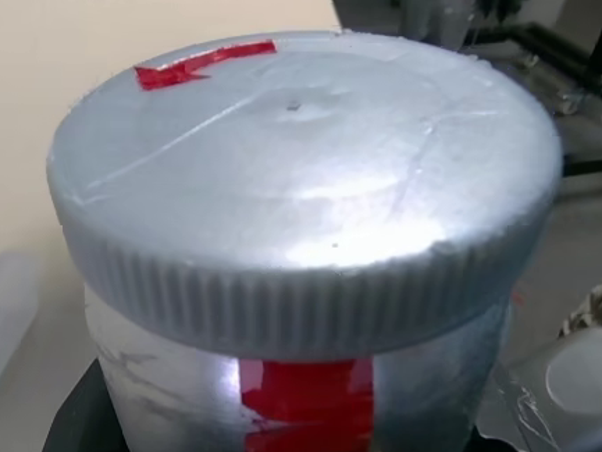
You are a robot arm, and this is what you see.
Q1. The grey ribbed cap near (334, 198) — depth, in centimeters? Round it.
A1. 6 centimeters

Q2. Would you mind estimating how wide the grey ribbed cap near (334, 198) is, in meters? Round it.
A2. 0.05 meters

